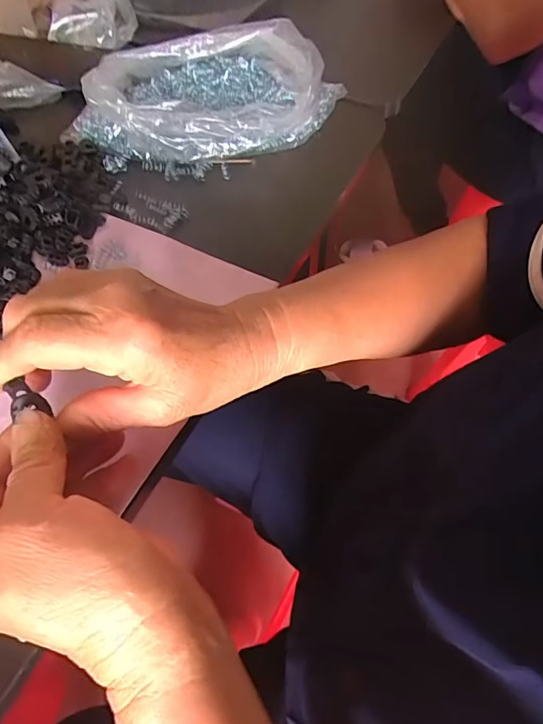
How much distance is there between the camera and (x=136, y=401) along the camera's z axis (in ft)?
0.71

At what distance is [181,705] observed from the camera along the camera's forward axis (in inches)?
6.56

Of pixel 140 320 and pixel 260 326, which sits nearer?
pixel 140 320

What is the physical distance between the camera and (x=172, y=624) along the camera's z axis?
0.572 ft

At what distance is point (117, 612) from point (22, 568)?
38 millimetres

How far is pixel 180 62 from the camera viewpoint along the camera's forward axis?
0.45 m

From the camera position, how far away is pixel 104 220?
38.5 centimetres

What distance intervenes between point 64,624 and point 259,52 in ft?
1.60

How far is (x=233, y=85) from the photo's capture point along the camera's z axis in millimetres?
442

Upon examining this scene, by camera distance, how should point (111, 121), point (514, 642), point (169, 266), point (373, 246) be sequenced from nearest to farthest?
1. point (514, 642)
2. point (169, 266)
3. point (111, 121)
4. point (373, 246)

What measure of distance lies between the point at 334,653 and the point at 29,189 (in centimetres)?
39.4

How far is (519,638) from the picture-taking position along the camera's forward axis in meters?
0.16

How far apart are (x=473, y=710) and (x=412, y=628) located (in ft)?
0.17

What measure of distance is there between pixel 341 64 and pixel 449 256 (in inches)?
27.77

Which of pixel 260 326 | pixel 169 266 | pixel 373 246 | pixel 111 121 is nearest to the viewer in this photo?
pixel 260 326

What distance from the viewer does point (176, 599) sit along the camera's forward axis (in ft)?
0.60

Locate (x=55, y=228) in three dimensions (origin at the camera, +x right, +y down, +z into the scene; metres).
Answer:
(-0.171, -0.105, 0.364)

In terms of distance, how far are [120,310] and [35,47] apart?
1.678ft

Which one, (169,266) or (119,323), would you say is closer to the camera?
(119,323)

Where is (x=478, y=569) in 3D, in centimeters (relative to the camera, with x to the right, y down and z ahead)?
(8.3, 8.3, 18.5)

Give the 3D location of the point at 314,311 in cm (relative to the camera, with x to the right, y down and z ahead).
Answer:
(2.5, -3.0, 27.3)

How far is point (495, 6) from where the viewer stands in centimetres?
51.8
